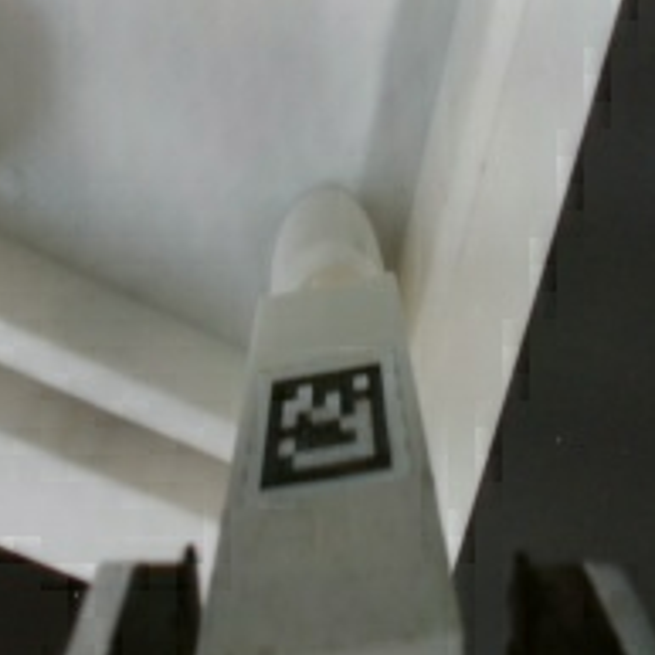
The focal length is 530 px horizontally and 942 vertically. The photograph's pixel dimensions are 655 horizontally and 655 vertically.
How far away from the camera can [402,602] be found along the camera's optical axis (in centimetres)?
6.6

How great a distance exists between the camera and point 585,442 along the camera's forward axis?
180mm

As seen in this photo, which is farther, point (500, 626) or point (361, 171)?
point (500, 626)

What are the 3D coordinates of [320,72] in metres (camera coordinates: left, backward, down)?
(0.002, -0.144, -0.039)

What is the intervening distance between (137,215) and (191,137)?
0.067 feet

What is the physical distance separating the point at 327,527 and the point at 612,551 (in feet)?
0.51

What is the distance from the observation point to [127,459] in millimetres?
148

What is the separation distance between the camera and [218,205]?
15.1cm

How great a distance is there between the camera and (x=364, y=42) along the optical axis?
0.467ft

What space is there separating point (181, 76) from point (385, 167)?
0.188 ft

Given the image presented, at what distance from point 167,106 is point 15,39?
1.55 inches

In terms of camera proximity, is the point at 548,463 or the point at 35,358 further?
the point at 548,463

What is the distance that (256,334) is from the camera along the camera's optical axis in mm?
111

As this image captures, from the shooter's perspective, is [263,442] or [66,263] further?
[66,263]

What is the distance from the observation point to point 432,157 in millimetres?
143

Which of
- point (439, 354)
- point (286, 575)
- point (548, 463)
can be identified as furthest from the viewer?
point (548, 463)

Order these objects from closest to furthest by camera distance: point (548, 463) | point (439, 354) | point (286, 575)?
point (286, 575) < point (439, 354) < point (548, 463)

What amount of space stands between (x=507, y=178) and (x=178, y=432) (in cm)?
9.1

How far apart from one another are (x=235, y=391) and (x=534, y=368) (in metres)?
0.09

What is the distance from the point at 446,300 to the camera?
133mm

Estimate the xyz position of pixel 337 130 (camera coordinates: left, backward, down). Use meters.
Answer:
(-0.003, -0.148, -0.031)

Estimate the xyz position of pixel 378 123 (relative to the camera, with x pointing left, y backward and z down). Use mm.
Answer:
(-14, -148, -32)

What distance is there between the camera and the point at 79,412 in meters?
0.15
